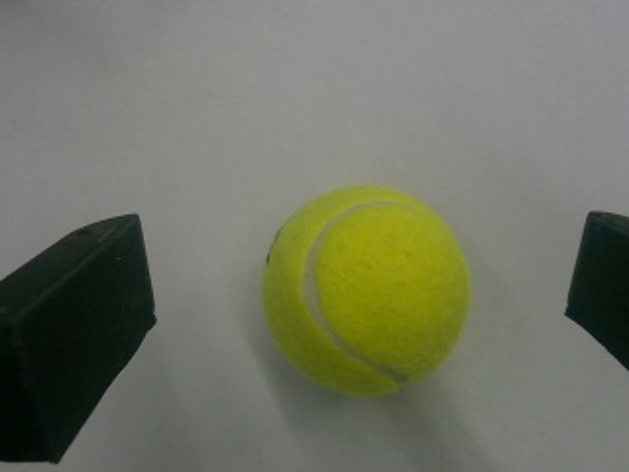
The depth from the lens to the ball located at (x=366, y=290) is 4.3 inches.
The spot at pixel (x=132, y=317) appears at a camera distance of 3.3 inches.
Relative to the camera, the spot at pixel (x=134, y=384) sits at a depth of 6.4 inches.
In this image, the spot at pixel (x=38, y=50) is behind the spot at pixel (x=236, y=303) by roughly 2.6 inches.
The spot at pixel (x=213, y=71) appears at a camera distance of 8.9 inches.
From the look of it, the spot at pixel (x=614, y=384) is 6.1 inches from the camera.
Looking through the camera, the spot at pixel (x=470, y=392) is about 6.1 inches away.
